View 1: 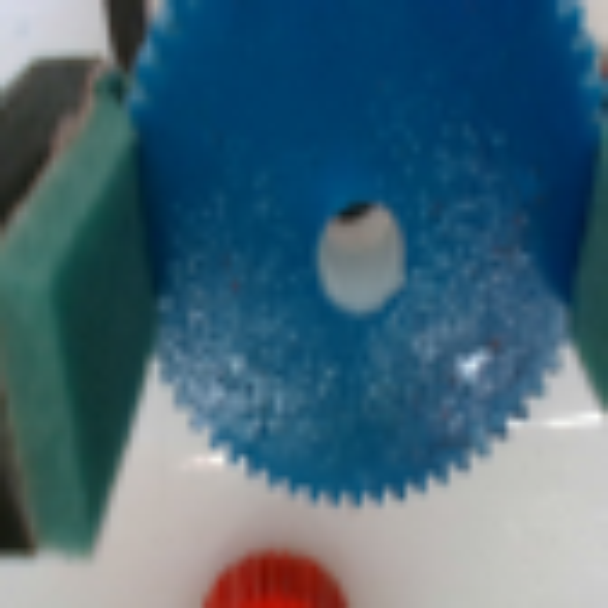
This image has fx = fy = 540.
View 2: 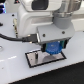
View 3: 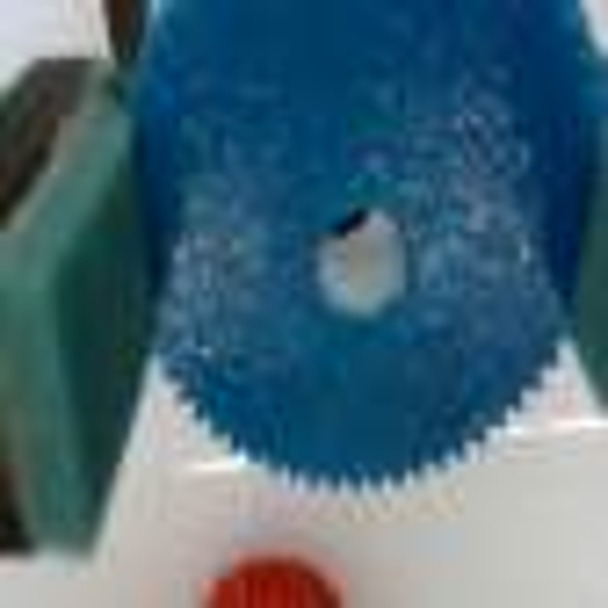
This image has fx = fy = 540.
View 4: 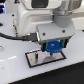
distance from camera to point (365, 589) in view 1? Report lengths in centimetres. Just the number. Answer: 33.7
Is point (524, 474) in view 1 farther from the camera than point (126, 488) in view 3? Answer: no
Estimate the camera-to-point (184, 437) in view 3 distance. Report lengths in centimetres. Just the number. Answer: 36.1
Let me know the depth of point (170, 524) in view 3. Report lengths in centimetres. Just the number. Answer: 38.1
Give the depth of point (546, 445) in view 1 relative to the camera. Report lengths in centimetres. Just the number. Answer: 30.3
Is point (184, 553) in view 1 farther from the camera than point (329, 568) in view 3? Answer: no
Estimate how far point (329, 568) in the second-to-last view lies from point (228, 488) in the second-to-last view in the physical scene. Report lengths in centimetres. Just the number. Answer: 10.0
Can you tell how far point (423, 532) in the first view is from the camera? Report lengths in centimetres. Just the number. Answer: 32.1
